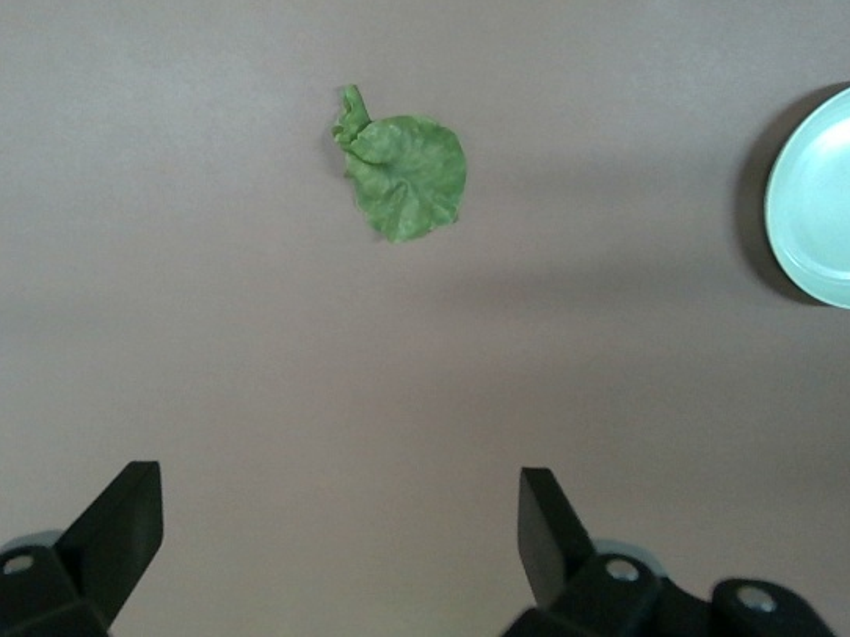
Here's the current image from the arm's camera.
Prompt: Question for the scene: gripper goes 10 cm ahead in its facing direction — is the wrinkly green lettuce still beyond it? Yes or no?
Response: yes

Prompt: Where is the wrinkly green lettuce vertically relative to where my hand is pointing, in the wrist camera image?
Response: 12.2 cm up

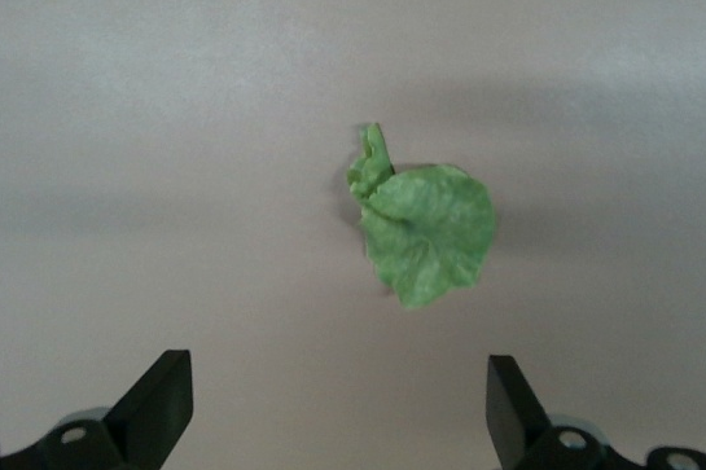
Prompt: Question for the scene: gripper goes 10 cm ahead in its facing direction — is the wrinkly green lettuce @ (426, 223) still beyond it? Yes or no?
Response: yes

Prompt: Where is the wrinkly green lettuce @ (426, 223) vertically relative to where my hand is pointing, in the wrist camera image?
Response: 2.0 cm up

